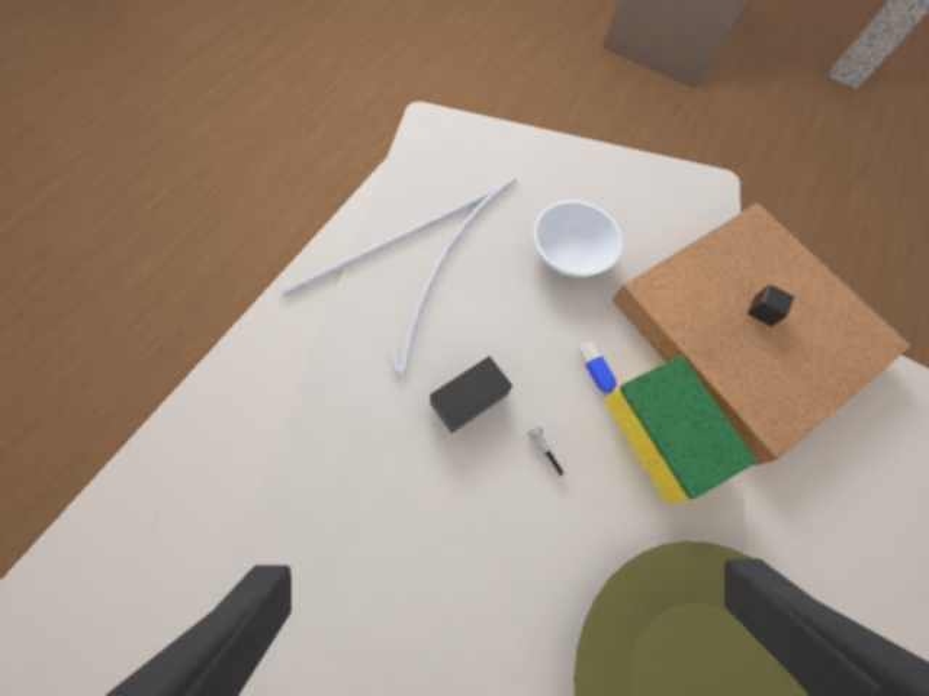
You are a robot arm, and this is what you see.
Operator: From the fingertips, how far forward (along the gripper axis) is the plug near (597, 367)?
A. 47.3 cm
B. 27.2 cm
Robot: B. 27.2 cm
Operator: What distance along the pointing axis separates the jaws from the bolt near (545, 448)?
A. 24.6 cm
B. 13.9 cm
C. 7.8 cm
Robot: A. 24.6 cm
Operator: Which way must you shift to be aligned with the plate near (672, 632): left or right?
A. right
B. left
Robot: A. right
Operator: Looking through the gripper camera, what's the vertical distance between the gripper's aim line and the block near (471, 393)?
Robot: 2.0 cm up.
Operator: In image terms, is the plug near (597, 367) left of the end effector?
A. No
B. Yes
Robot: A. No
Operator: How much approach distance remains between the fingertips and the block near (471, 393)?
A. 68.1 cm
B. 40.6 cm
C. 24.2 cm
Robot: C. 24.2 cm
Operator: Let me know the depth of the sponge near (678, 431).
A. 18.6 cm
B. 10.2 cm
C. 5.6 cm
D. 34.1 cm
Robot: D. 34.1 cm
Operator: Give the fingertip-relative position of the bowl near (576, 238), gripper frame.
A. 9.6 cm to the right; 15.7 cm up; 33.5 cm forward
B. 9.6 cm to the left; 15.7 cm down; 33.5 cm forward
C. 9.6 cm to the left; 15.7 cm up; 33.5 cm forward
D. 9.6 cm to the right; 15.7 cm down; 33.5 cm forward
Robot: A. 9.6 cm to the right; 15.7 cm up; 33.5 cm forward
